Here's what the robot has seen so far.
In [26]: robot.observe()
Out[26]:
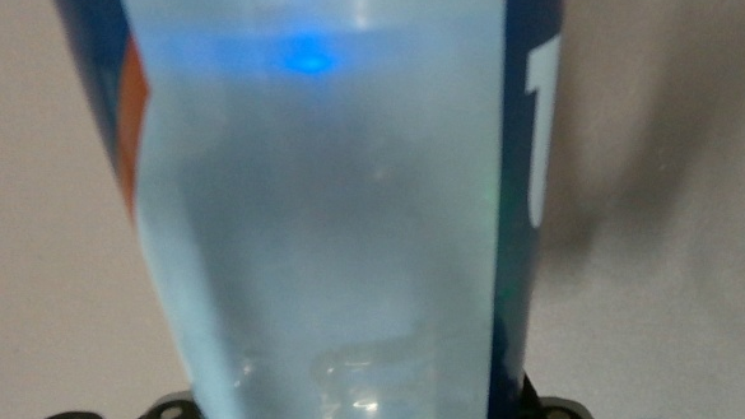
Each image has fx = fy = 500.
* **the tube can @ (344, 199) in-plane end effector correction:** Left 0.2 inches and up 2.6 inches.
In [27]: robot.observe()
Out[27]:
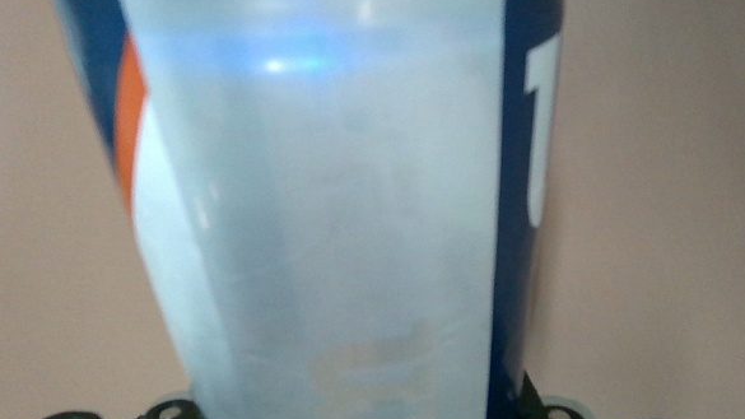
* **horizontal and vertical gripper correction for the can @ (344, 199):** Left 0.2 inches and up 2.6 inches.
